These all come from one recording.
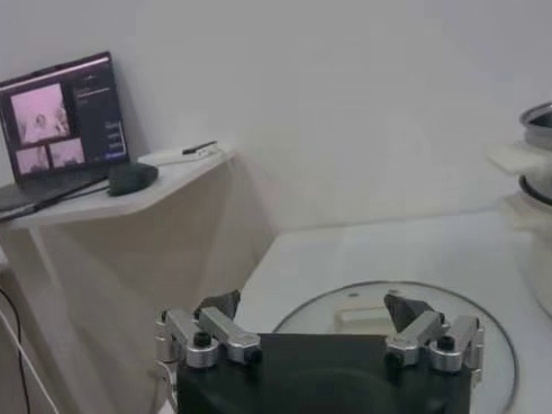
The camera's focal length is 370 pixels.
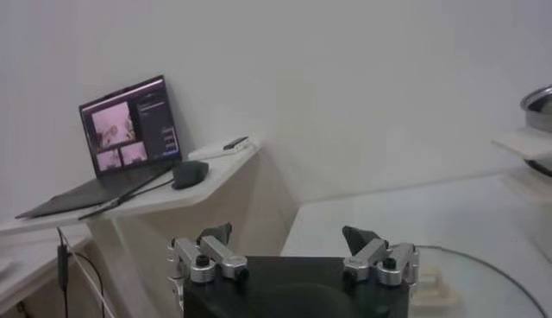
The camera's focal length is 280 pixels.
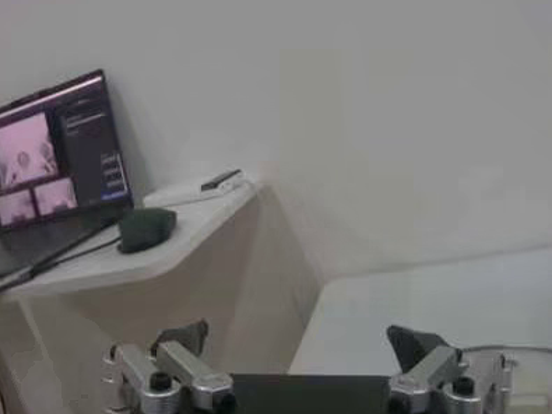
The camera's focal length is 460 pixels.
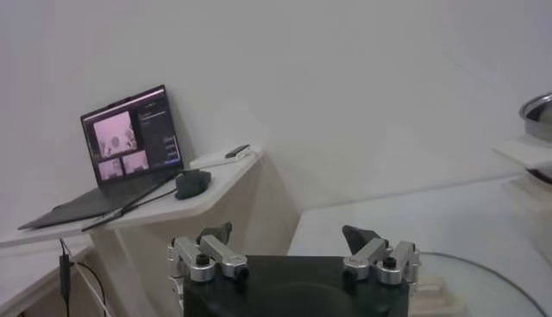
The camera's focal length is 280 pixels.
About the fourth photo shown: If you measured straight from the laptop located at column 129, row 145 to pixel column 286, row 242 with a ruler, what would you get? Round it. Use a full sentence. Measured point to point, the laptop located at column 129, row 145 and pixel column 286, row 242 are 56 cm apart.
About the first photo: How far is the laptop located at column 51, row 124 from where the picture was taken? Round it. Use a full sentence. The laptop located at column 51, row 124 appears at a camera distance of 89 cm.
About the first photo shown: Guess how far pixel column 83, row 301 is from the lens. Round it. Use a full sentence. The distance between the lens and pixel column 83, row 301 is 112 cm.
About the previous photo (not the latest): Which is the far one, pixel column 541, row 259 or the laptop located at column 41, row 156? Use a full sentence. Between pixel column 541, row 259 and the laptop located at column 41, row 156, the greater distance from the camera belongs to the laptop located at column 41, row 156.
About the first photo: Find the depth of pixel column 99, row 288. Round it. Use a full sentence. Pixel column 99, row 288 lies at roughly 109 cm from the camera.
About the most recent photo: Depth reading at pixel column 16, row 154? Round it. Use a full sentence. Pixel column 16, row 154 lies at roughly 106 cm from the camera.
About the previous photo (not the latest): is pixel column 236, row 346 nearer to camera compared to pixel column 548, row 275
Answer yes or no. no
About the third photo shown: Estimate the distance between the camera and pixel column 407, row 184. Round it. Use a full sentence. Measured from the camera, pixel column 407, row 184 is 71 cm away.
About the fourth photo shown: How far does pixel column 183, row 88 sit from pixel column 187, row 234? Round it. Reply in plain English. Straight-line distance, pixel column 187, row 234 to pixel column 183, row 88: 48 cm.
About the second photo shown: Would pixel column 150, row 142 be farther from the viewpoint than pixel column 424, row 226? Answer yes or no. yes
